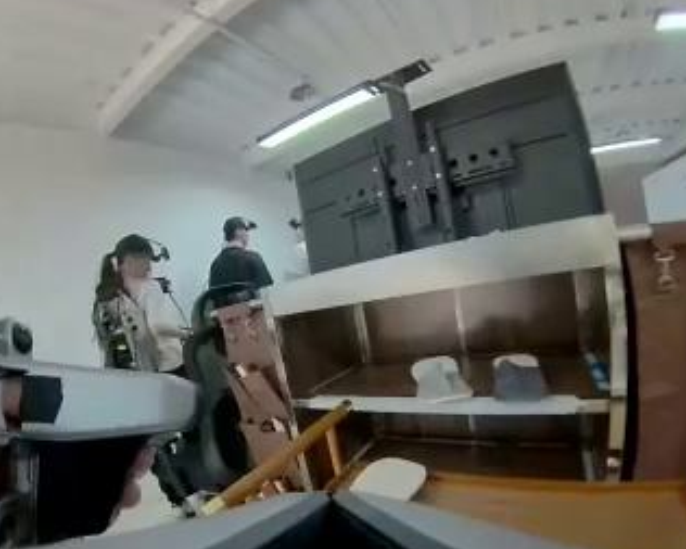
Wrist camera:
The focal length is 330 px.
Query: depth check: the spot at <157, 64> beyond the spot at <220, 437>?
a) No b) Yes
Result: b
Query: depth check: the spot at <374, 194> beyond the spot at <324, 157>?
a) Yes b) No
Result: b
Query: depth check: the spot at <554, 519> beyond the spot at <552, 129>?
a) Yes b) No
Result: b
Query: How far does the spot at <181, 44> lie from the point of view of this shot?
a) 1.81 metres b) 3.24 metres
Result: a
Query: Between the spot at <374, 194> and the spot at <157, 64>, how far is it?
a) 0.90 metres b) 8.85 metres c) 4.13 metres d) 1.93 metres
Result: d
